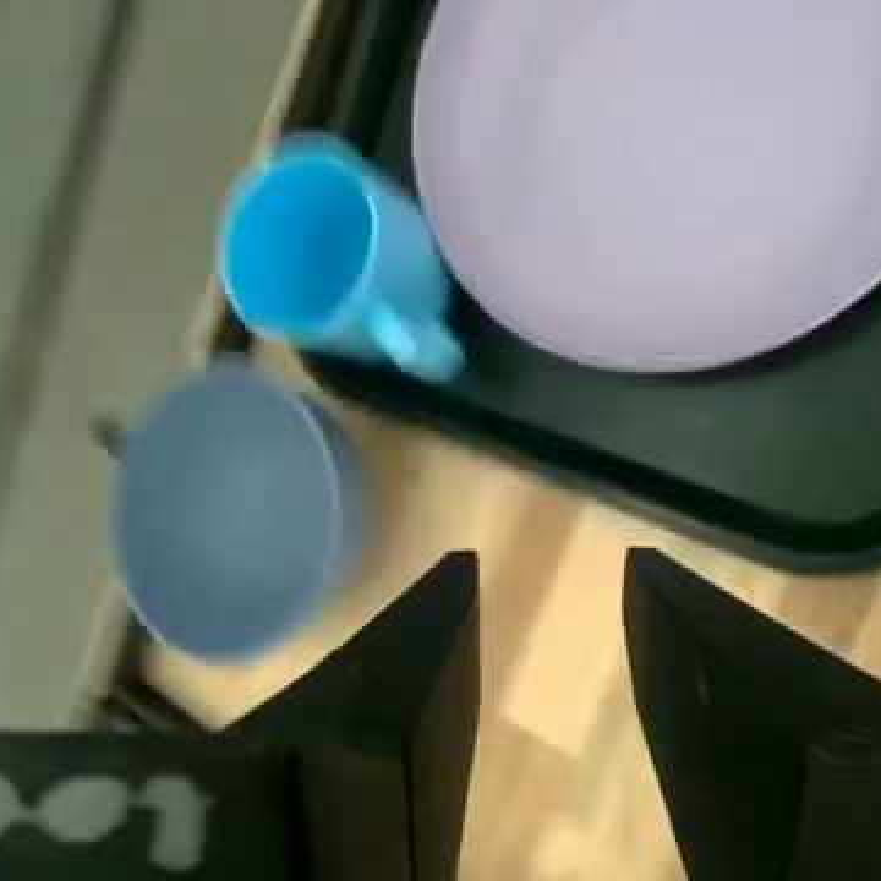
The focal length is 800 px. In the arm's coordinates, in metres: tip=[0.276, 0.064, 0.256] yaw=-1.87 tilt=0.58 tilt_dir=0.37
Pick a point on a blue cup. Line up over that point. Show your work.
Blue cup: at (329, 258)
Where the gripper would land: (729, 544)
Error right in the picture ≈ -0.181 m
Error up in the picture ≈ 0.139 m
Picture right, in the arm's axes = (cos(yaw), sin(yaw)) = (cos(-1.87), sin(-1.87)) = (-0.295, -0.956)
Picture up, in the arm's axes = (-sin(yaw), cos(yaw)) = (0.956, -0.295)
Move = error right · picture right + error up · picture up = -0.181 · (-0.295, -0.956) + 0.139 · (0.956, -0.295) = (0.186, 0.132) m
Goal = tip + move = (0.276, 0.064) + (0.186, 0.132) = (0.462, 0.196) m
Length of the move = √(0.186² + 0.132²) = 0.228 m
Lined up before moving (within 0.02 m)? 0.228 ≥ 0.02, so no
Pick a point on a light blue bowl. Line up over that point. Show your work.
Light blue bowl: at (238, 517)
Where the gripper would land: (729, 544)
Error right in the picture ≈ -0.271 m
Error up in the picture ≈ 0.013 m
Picture right, in the arm's axes = (cos(yaw), sin(yaw)) = (cos(-1.87), sin(-1.87)) = (-0.295, -0.956)
Picture up, in the arm's axes = (-sin(yaw), cos(yaw)) = (0.956, -0.295)
Move = error right · picture right + error up · picture up = -0.271 · (-0.295, -0.956) + 0.013 · (0.956, -0.295) = (0.092, 0.255) m
Goal = tip + move = (0.276, 0.064) + (0.092, 0.255) = (0.368, 0.319) m
Length of the move = √(0.092² + 0.255²) = 0.271 m
Lined up before moving (within 0.02 m)? 0.271 ≥ 0.02, so no
